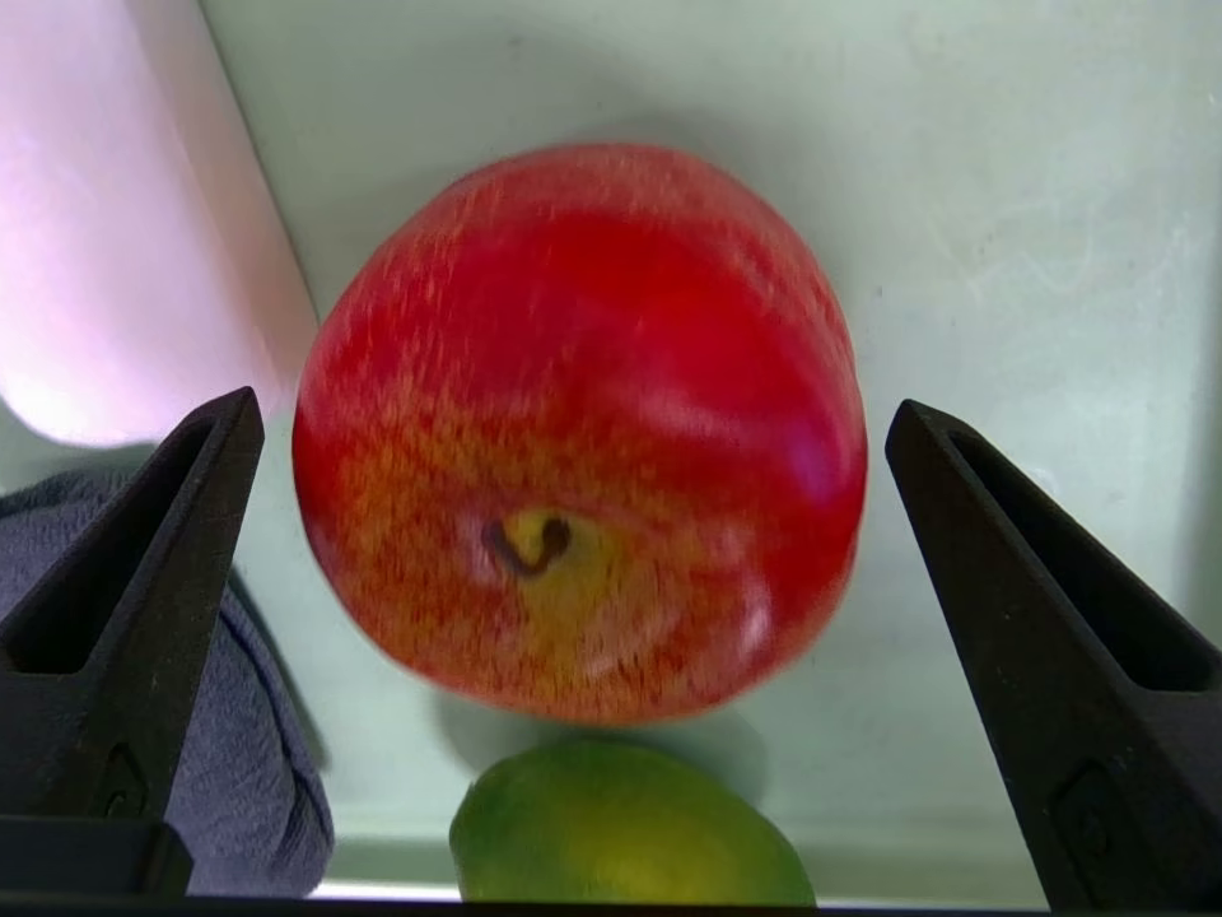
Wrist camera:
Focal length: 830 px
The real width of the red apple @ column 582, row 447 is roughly 7 cm.
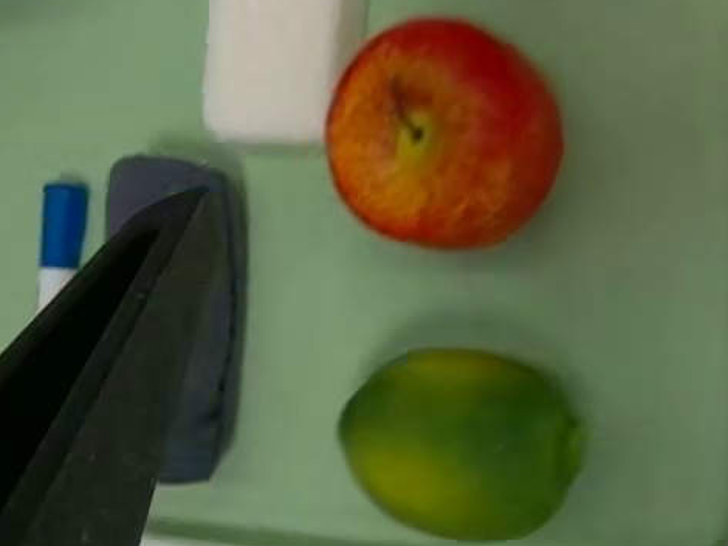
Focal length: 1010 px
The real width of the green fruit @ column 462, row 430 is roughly 8 cm.
